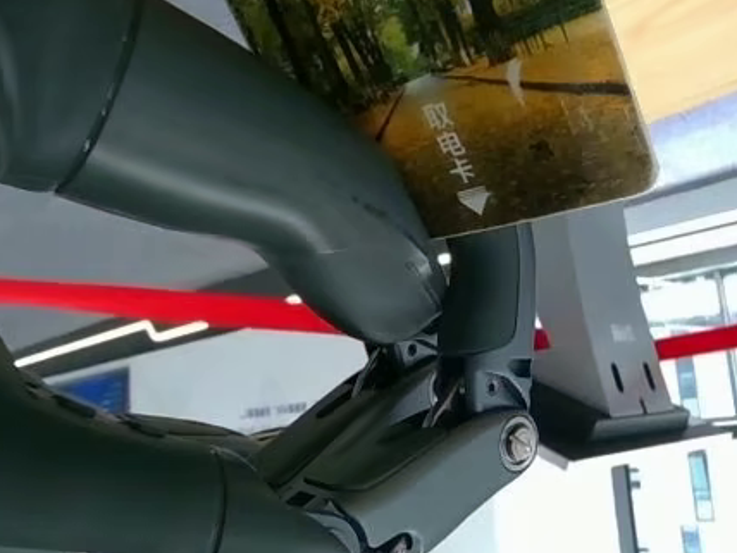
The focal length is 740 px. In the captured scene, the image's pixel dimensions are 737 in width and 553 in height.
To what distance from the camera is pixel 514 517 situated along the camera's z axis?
3.487 metres

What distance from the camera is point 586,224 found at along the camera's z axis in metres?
1.290

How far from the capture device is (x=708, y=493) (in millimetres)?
3939

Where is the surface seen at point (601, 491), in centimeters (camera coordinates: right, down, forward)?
(132.7, 122.3, 408.7)

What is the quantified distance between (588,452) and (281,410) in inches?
138.27

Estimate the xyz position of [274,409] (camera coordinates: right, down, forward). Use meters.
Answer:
(-0.537, 0.784, 4.490)

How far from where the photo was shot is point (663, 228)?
12.281 ft

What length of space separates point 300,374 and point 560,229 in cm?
323.5

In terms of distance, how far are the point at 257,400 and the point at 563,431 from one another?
3.640 m

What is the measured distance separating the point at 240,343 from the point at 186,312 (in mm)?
3900

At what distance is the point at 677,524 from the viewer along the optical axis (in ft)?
13.246

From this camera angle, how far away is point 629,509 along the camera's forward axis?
13.759 feet

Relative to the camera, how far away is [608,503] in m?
4.094

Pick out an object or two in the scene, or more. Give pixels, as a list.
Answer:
- room key card (417, 21)

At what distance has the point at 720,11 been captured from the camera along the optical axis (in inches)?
16.65
